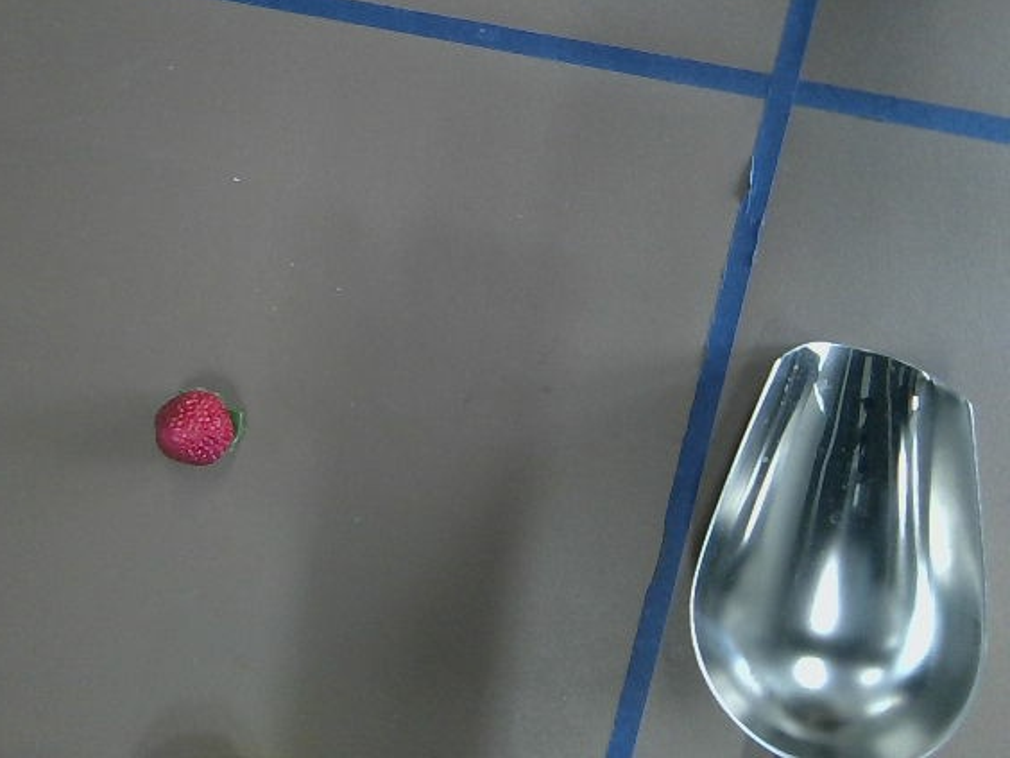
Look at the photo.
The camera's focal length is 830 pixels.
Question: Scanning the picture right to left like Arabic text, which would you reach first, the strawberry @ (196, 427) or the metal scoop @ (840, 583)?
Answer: The metal scoop

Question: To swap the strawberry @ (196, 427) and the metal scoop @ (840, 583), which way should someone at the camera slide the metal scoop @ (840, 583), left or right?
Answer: Left

